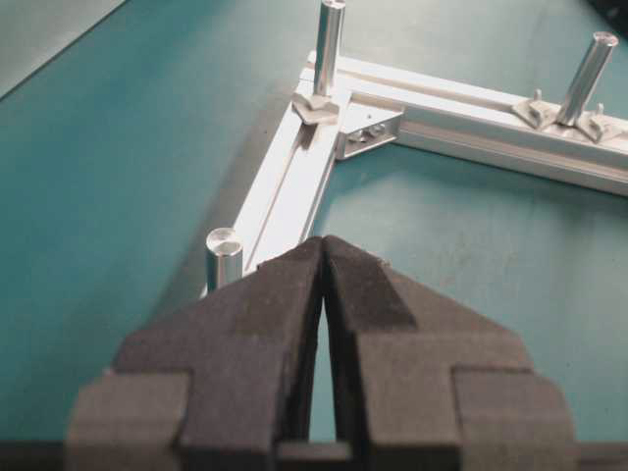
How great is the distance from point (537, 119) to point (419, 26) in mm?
164

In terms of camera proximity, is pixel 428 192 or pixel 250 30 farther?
pixel 250 30

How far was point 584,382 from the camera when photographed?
86 millimetres

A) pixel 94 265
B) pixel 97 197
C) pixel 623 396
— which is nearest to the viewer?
pixel 623 396

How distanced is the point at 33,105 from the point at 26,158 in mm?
47

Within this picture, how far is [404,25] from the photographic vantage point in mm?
470

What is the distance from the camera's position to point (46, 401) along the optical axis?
0.297ft

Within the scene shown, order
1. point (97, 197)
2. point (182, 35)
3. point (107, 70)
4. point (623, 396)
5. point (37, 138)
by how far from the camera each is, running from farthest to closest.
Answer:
point (182, 35), point (107, 70), point (37, 138), point (97, 197), point (623, 396)

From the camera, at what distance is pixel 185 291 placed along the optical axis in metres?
0.139

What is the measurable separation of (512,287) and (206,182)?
0.236 m

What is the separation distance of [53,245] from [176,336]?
0.244m

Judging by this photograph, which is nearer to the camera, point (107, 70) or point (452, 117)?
point (452, 117)

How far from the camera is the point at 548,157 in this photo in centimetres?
35.2

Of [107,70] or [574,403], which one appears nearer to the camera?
[574,403]

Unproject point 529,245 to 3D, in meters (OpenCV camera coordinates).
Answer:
(0.117, 0.007, 0.323)

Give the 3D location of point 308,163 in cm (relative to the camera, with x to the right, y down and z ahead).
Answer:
(0.3, -3.4, 31.2)

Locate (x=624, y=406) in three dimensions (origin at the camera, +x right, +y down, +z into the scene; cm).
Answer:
(4.5, 2.4, 8.6)

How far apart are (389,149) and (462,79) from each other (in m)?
0.101

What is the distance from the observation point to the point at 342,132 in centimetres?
33.5

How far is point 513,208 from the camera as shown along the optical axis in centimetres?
34.1

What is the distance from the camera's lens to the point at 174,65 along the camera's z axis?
404 mm

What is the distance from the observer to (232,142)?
0.356 metres

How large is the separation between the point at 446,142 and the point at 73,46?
249 millimetres
